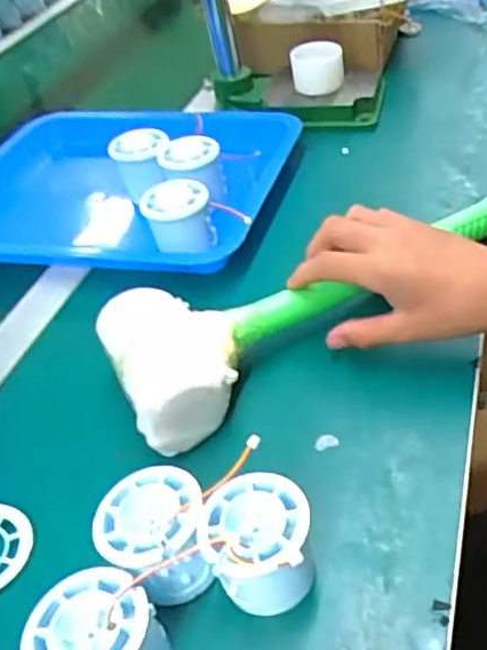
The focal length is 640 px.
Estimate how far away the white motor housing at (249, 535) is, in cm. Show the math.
Opposite edges: (259, 471), (259, 616)
Real size ≈ 7.6 cm
Size in the image = 616 − 471 = 145 px
Distance = focal length × real size / size in the image = 640 × 7.6 / 145 = 33.5 cm
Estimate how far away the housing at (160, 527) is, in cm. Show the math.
Opposite edges: (156, 465), (156, 605)
Real size ≈ 7.5 cm
Size in the image = 605 − 465 = 140 px
Distance = focal length × real size / size in the image = 640 × 7.5 / 140 = 34.3 cm
